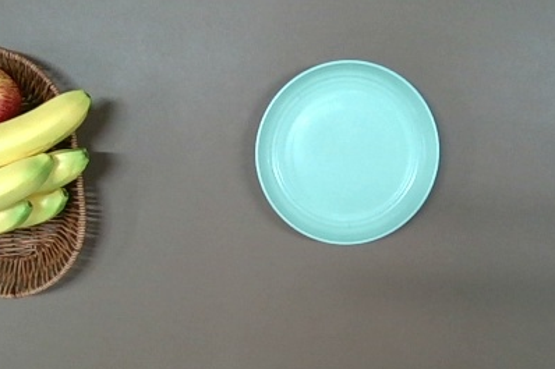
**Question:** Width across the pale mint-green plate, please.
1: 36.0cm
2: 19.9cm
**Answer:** 2

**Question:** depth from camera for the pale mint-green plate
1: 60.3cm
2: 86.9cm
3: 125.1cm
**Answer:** 1

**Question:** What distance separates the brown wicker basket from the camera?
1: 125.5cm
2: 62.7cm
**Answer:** 2

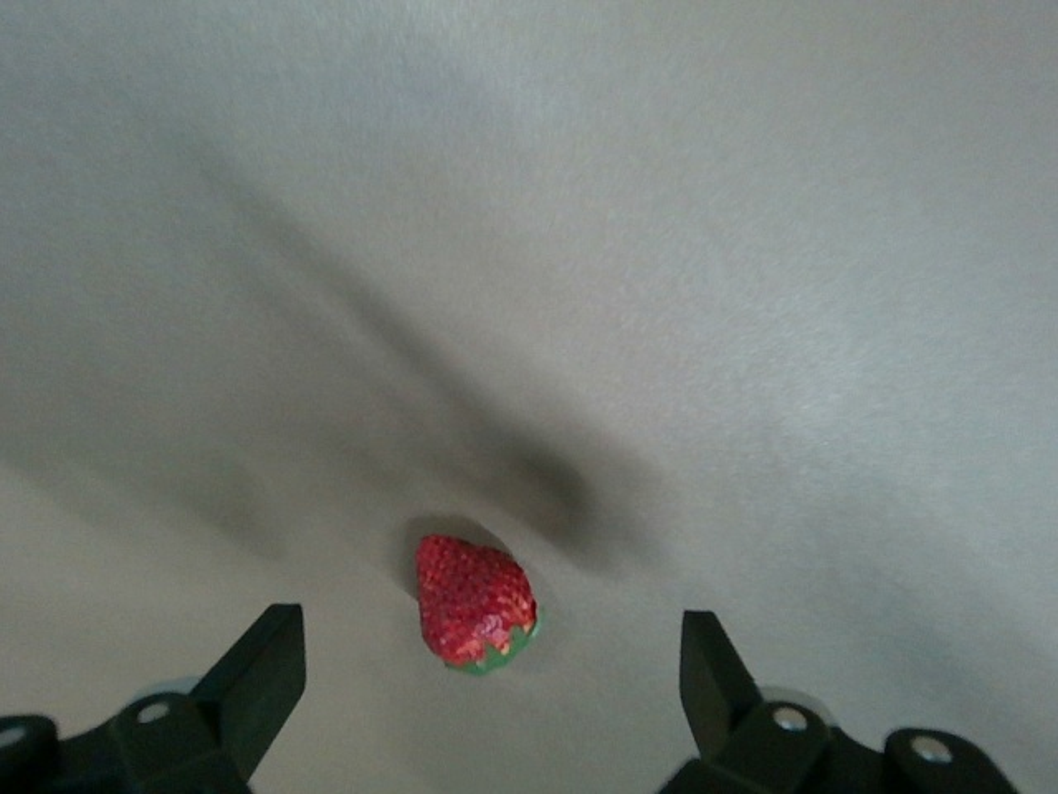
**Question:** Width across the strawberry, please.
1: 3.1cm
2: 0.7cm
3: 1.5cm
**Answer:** 1

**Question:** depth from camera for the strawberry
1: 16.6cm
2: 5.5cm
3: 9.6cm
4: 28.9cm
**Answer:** 1

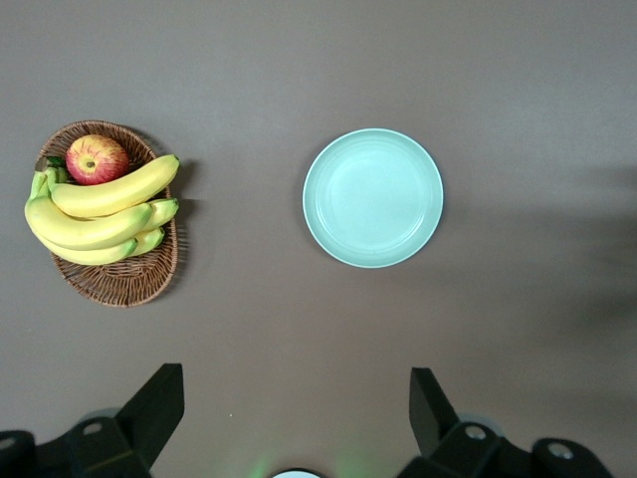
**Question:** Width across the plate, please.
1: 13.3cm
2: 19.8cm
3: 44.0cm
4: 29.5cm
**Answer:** 2

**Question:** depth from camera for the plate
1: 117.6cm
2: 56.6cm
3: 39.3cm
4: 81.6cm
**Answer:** 2

